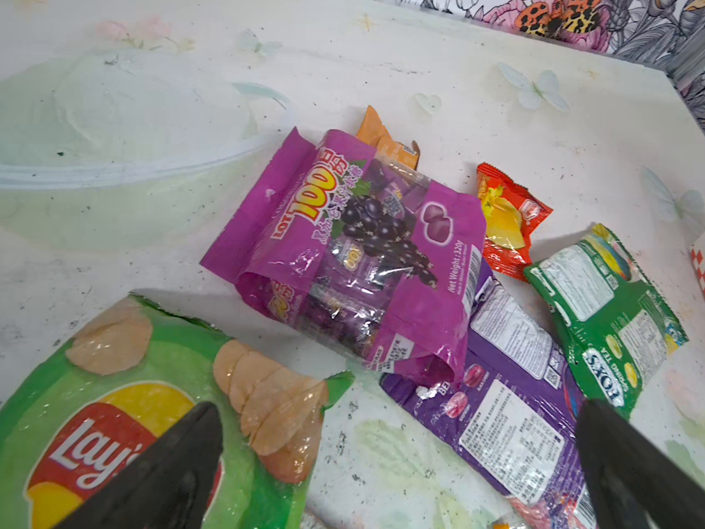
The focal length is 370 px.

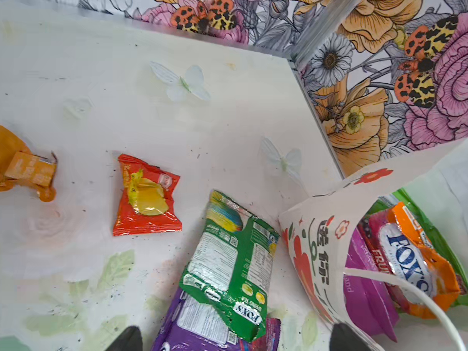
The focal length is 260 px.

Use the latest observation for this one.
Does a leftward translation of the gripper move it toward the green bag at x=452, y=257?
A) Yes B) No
B
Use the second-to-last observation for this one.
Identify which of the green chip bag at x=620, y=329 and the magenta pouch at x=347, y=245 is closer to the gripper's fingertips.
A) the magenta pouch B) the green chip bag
A
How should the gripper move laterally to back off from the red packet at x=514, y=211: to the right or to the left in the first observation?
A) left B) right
A
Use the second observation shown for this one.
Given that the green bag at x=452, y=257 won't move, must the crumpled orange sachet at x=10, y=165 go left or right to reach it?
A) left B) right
B
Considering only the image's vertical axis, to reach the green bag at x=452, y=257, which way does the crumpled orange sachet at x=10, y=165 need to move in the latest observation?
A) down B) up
A
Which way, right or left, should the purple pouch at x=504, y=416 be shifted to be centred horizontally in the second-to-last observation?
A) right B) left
B
